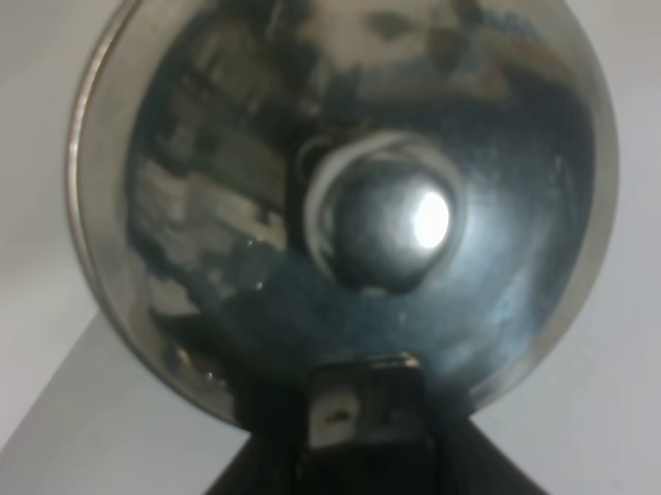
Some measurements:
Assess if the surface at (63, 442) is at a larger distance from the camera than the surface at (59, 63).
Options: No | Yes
Yes
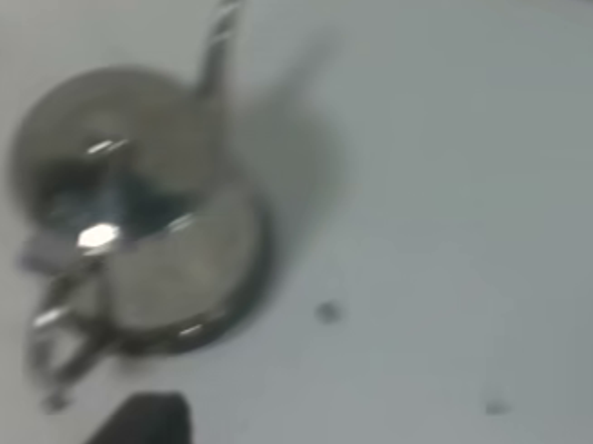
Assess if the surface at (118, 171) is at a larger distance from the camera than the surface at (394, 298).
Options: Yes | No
No
